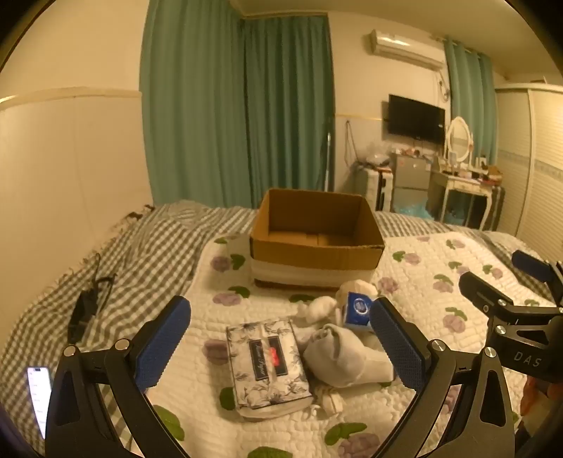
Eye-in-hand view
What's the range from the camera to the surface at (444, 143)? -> ~167.5 cm
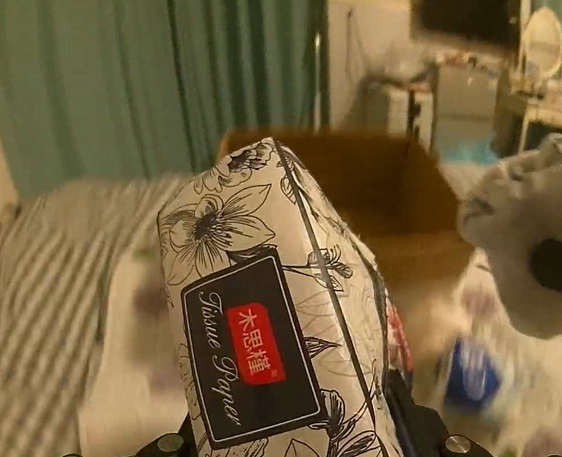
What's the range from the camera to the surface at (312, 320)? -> ~7.3 cm
